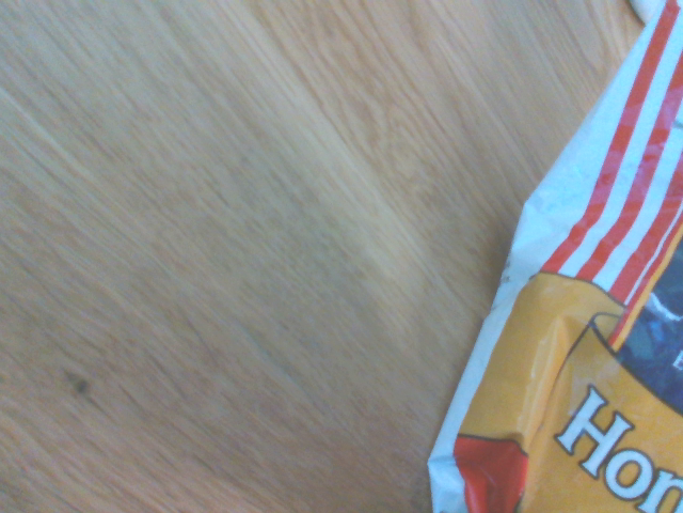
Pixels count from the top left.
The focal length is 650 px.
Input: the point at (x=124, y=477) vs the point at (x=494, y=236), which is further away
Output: The point at (x=494, y=236) sits farther back.
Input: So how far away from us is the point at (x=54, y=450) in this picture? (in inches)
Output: It's about 4.3 inches away.
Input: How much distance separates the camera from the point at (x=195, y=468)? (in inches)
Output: Estimated at 4.9 inches.
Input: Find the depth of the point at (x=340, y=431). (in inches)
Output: 5.9 inches.
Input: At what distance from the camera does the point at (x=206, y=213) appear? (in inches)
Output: Looks like 5.1 inches.
